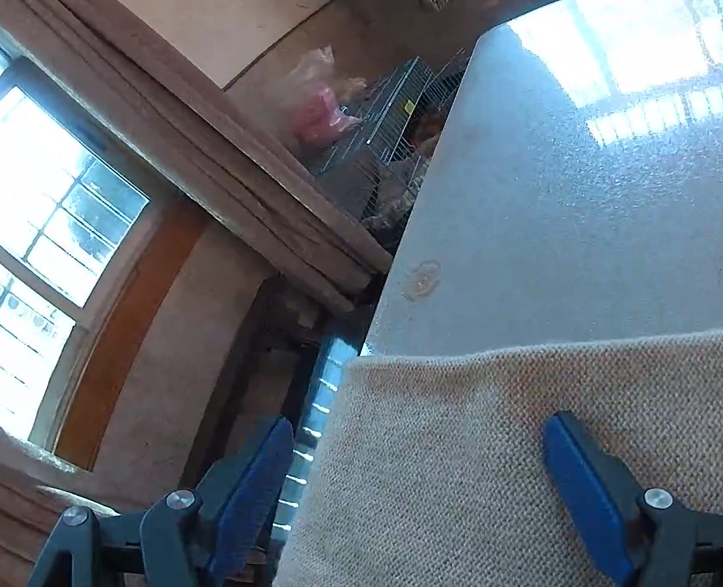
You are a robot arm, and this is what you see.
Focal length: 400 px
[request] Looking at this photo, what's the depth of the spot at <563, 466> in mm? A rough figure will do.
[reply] 88
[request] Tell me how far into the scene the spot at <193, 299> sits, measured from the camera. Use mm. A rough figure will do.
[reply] 1395
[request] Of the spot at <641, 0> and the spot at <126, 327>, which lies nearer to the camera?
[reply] spot at <641, 0>
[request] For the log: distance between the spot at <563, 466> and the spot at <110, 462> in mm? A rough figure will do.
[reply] 1452
